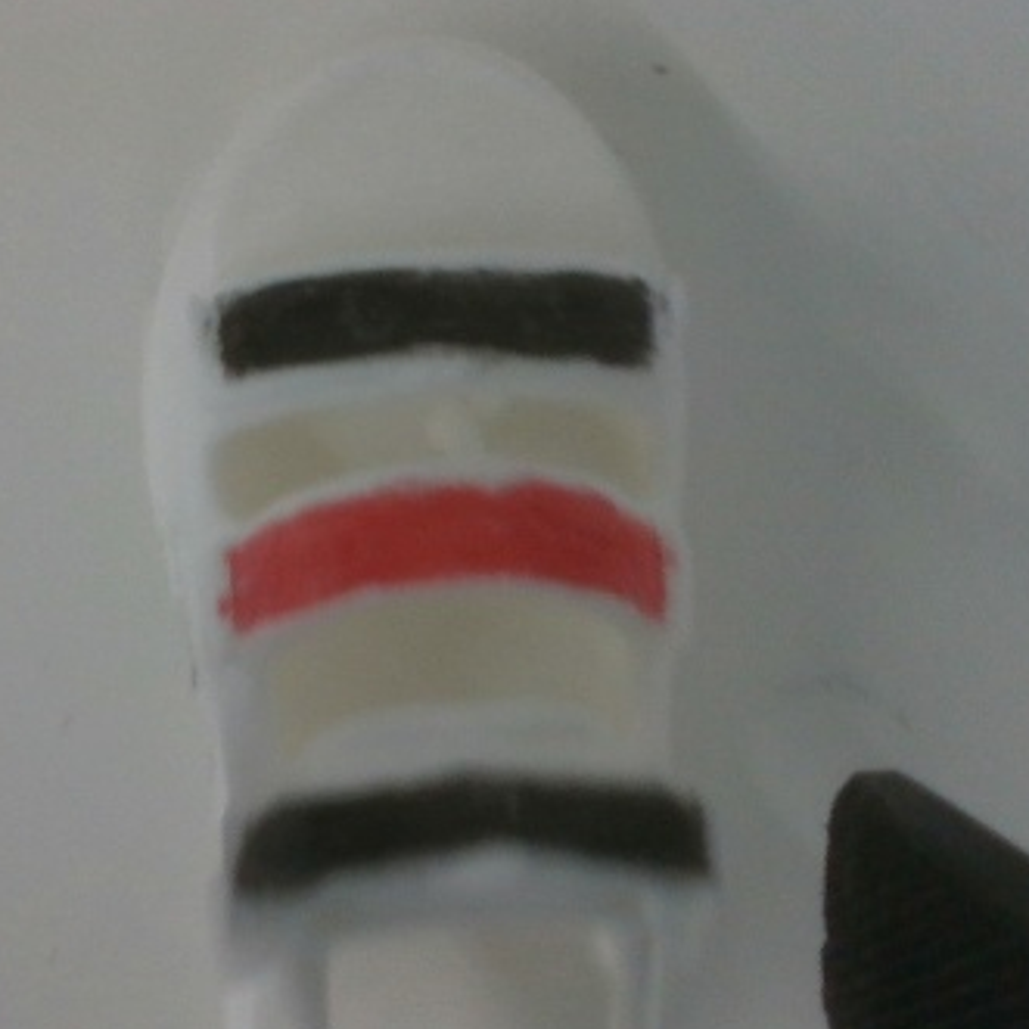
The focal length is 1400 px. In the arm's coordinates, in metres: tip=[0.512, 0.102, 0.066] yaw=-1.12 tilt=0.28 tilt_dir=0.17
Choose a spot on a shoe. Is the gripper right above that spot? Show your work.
Shoe: pixel (439, 570)
Spot straight below the gripper: (419, 861)
Error right in the image ≈ 0.004 m
Error up in the image ≈ 0.025 m
Image right, in the arm's axes = (cos(yaw), sin(yaw)) = (cos(-1.12), sin(-1.12)) = (0.436, -0.900)
Image up, in the arm's axes = (-sin(yaw), cos(yaw)) = (0.900, 0.436)
Move = error right · image right + error up · image up = 0.004 · (0.436, -0.900) + 0.025 · (0.900, 0.436) = (0.024, 0.007) m
Goal = tip + move = (0.512, 0.102) + (0.024, 0.007) = (0.536, 0.109) m
Length of the move = √(0.024² + 0.007²) = 0.025 m
Lined up (within 0.02 m)? 0.025 ≥ 0.02, so no
